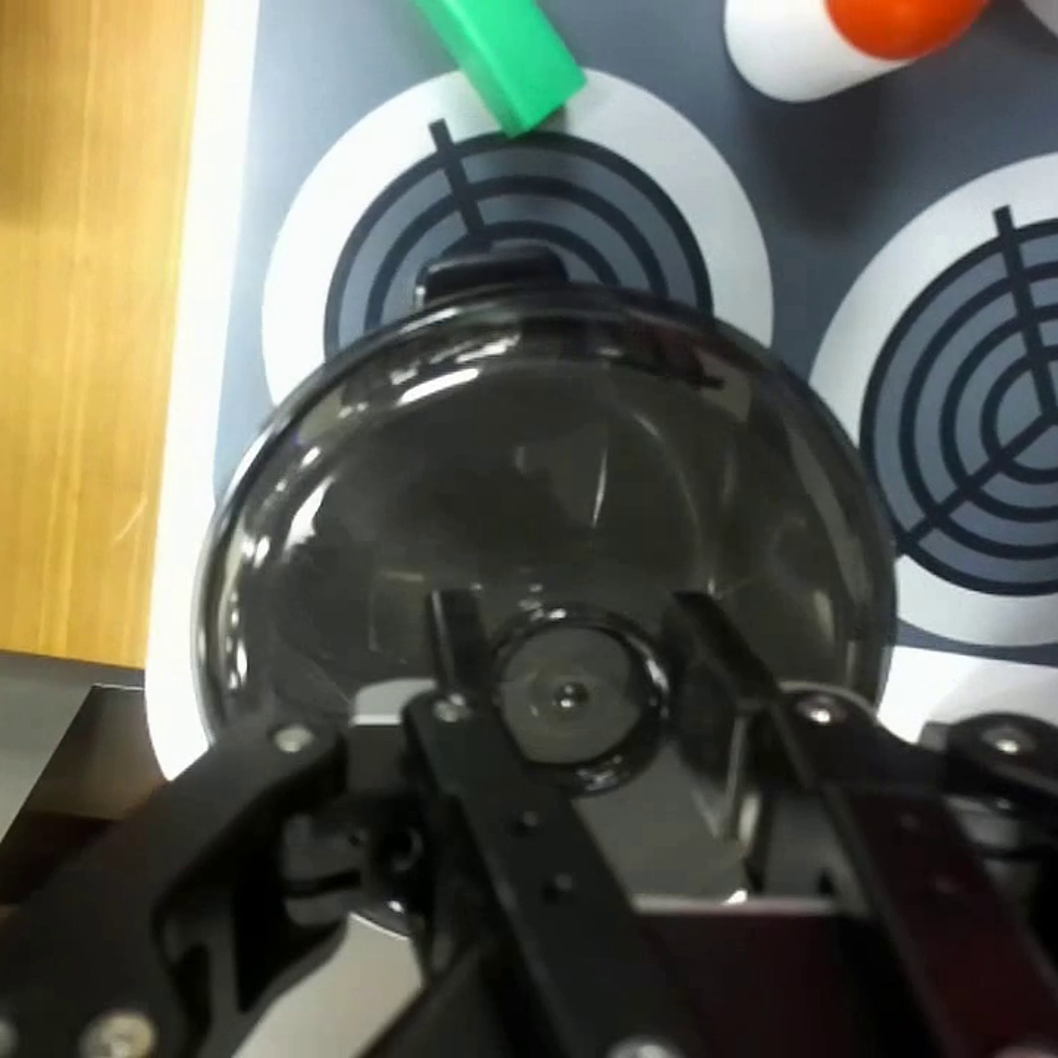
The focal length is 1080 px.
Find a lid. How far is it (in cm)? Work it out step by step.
Location: (550, 450)
Opposite edges: (219, 511), (866, 481)
Size in pixels = sqrt((866 - 219)**2 + (511 - 481)**2) = 648 px
Real size ~ 11.3 cm
Depth = focal length * real size / size in pixels = 1080 * 11.3 / 648 = 18.8 cm
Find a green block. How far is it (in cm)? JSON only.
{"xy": [542, 71], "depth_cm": 21.2}
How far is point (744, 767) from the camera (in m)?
0.137
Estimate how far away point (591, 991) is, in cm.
7.5
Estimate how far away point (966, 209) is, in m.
0.245
